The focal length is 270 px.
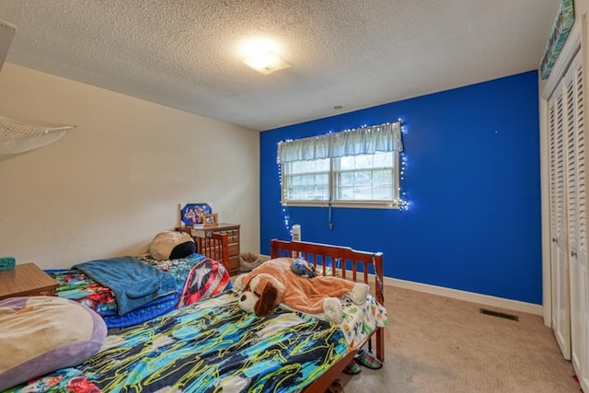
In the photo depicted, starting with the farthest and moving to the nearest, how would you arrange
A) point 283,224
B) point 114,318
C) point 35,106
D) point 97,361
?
1. point 283,224
2. point 35,106
3. point 114,318
4. point 97,361

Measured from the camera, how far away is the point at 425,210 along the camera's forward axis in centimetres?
346

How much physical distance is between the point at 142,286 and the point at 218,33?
7.33 ft

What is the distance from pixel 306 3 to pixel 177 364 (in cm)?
222

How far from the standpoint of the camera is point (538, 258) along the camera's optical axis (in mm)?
2762

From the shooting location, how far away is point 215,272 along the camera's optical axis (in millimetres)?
3010

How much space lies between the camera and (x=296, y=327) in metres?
1.58

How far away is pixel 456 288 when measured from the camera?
323cm

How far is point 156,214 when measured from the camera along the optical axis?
366cm

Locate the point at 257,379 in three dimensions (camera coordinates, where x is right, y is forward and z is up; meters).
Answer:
(-0.16, 1.15, -0.78)

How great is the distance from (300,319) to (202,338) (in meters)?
0.57

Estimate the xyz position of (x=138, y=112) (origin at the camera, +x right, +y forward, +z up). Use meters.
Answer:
(-2.02, 3.48, 1.08)

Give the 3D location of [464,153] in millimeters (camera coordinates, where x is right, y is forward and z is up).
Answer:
(2004, 3176, 510)

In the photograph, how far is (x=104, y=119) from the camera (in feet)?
10.5

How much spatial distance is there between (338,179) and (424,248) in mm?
1579

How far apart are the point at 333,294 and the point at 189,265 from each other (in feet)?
5.89

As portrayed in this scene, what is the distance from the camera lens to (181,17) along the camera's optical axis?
1918 mm

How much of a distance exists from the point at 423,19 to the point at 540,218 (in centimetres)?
231

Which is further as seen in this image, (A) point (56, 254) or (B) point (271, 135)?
(B) point (271, 135)

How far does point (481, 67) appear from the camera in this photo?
271cm

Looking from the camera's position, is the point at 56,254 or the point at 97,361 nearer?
the point at 97,361

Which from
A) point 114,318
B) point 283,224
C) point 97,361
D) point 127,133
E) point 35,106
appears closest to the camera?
point 97,361
